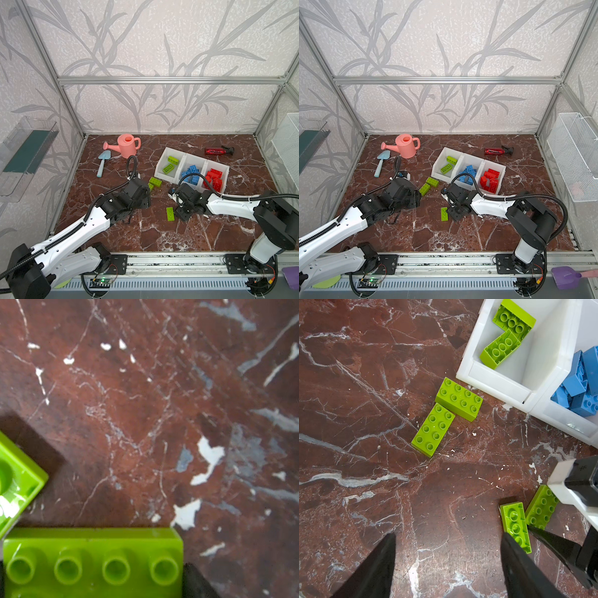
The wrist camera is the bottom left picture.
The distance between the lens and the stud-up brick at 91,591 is 0.088 meters.
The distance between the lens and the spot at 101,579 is 0.088 meters.
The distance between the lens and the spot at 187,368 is 0.098 meters.
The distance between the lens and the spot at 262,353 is 0.104 meters.
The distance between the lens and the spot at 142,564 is 0.091 meters.
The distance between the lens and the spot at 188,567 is 0.095 meters.
